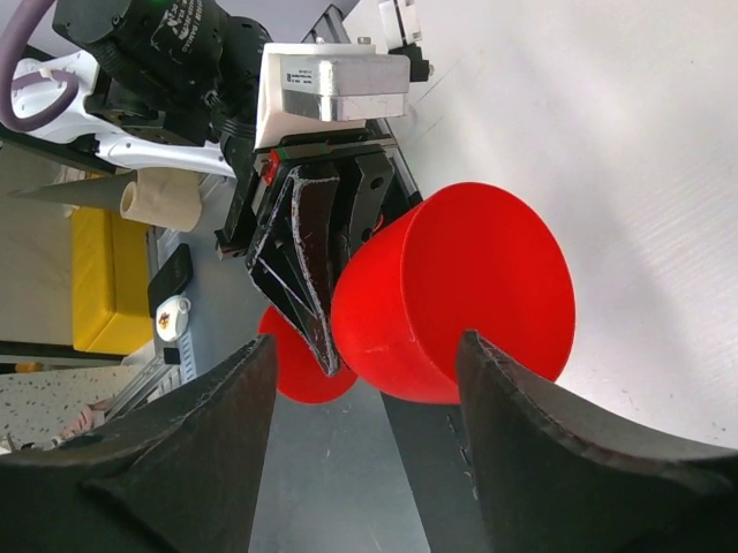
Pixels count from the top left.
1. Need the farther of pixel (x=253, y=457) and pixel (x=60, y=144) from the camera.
pixel (x=60, y=144)
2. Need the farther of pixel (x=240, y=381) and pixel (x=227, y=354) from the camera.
pixel (x=227, y=354)
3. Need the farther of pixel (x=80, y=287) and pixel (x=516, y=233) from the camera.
pixel (x=80, y=287)
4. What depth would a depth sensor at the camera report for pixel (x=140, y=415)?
8.7 cm
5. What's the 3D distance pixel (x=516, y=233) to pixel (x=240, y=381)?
13.4 cm
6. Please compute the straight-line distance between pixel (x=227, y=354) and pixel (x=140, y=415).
65.0 cm
